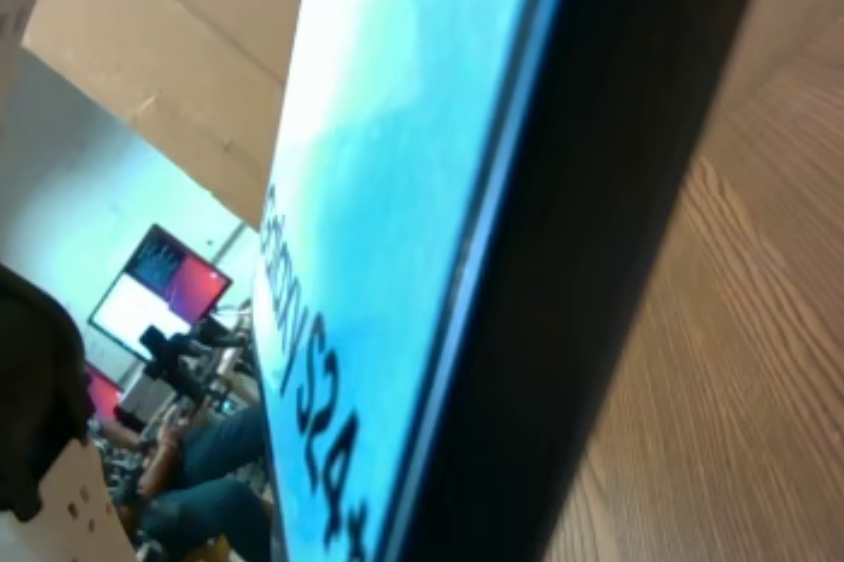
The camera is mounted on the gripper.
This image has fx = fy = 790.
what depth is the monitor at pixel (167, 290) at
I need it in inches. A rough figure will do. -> 111
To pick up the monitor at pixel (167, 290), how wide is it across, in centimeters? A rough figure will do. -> 33
